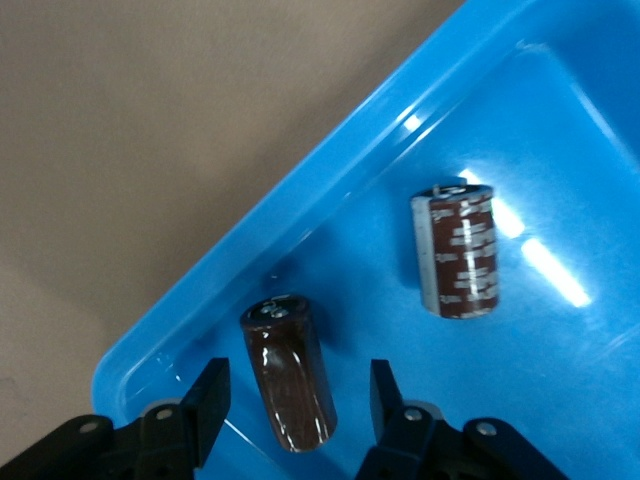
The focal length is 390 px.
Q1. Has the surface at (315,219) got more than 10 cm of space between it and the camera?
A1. yes

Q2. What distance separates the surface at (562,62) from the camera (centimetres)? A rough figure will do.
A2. around 14 cm

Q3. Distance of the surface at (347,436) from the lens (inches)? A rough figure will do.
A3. around 8 in

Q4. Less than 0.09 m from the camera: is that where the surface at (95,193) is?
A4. no

